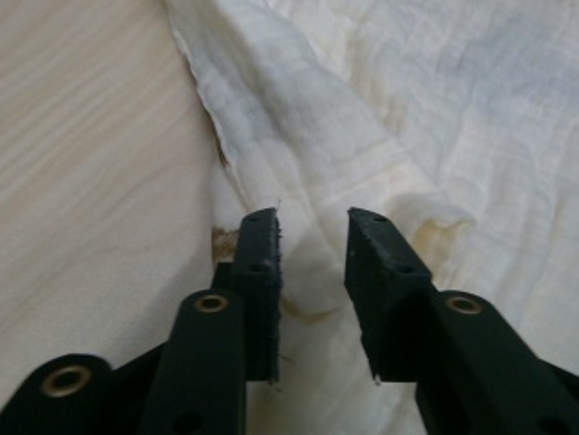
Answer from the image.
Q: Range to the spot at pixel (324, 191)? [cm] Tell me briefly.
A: It's 12.3 centimeters away.
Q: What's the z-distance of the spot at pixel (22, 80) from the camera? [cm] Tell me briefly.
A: Estimated at 14.8 centimeters.
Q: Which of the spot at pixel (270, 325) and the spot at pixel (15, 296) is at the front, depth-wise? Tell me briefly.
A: The closer one is the spot at pixel (270, 325).
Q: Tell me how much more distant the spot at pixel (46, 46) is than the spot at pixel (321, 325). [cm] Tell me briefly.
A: It's 5.6 centimeters deeper.
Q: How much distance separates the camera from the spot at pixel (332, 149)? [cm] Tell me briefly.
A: 12.9 centimeters from the camera.
